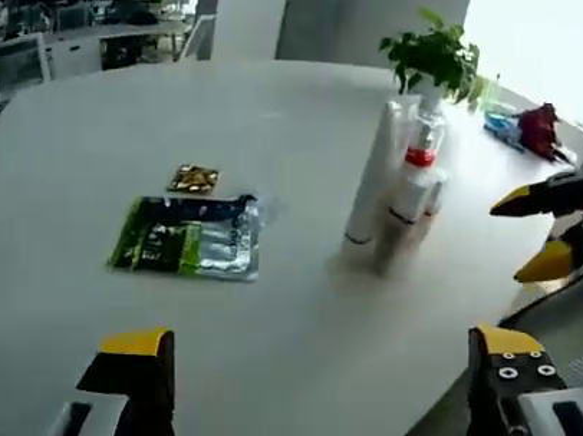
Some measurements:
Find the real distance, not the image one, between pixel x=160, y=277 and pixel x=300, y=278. 14.3cm.
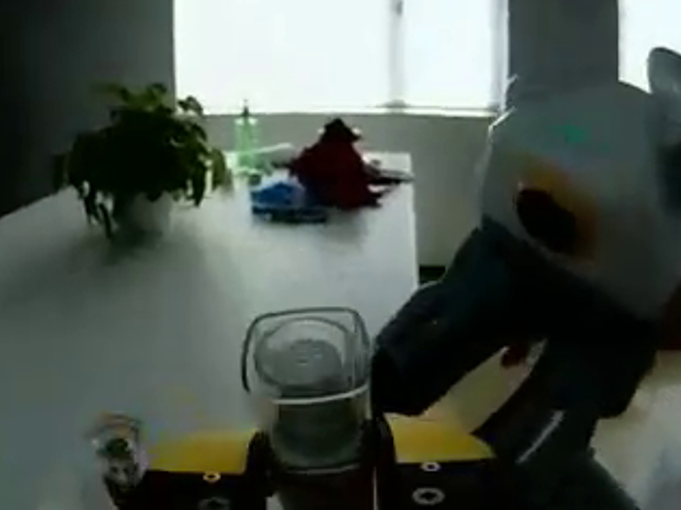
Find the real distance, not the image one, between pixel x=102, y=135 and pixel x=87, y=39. 195.0cm.
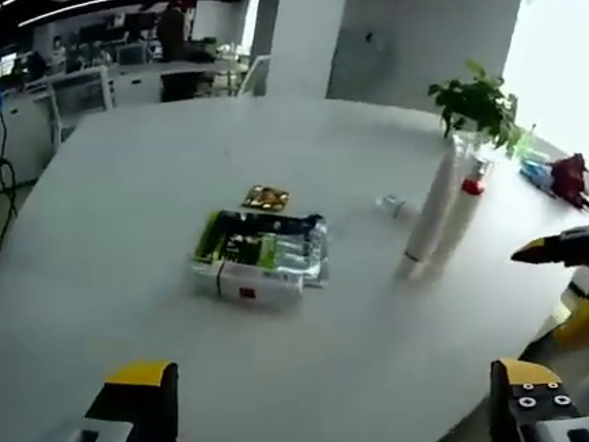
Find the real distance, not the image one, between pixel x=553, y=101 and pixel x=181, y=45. 394.2cm.
